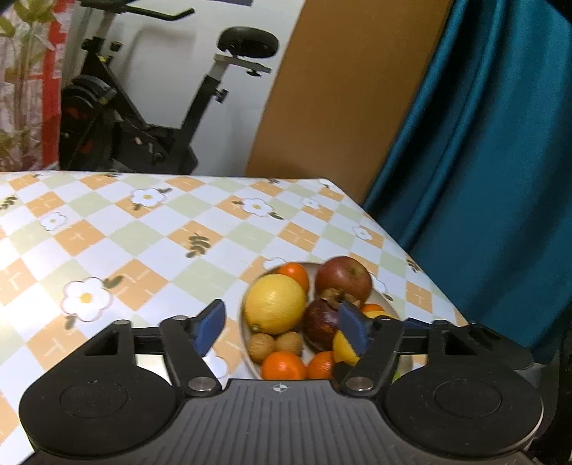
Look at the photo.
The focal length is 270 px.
Seen from the camera, of point (407, 104) and point (355, 35) the further one is point (407, 104).
In camera coordinates, point (390, 168) has a depth of 614 mm.
The distance from the camera to point (294, 194) is 531 mm.
